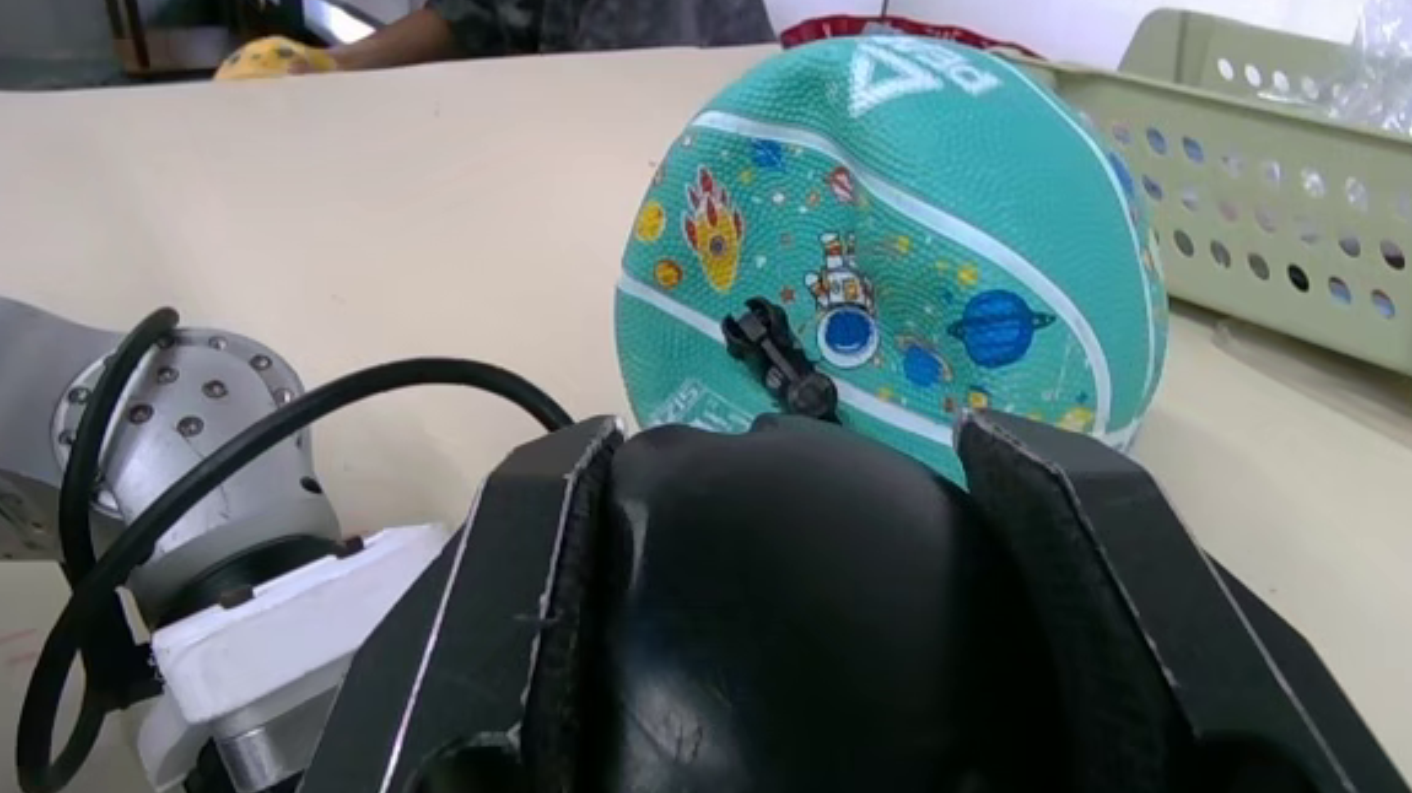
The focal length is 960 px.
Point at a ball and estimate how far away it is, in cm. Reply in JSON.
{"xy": [946, 232], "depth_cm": 25.2}
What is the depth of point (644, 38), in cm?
99.6
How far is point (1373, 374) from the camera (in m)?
0.46
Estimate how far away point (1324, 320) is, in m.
0.45
